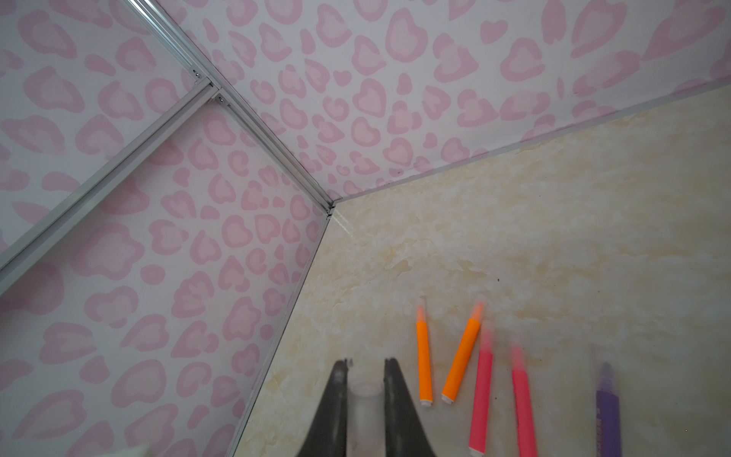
From the viewpoint of this shot, is pixel [457, 406] under 0.21 m away? Answer in JSON.
Answer:
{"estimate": false}
Pixel [153, 184] and pixel [617, 119]: which one is nearer to the camera? Answer in JSON.
Answer:
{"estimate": "pixel [617, 119]"}
Pixel [378, 354] is how far from pixel [233, 337]? Answer in m. Answer in JSON.
Answer:
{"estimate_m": 0.349}
In terms of distance from the camera, does pixel [378, 354] exceed pixel [233, 337]? Answer in JSON.
Answer:
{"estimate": false}
Need depth of pixel [189, 21] from the camera. Answer in m. Answer in JSON.
Answer:
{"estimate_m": 0.511}
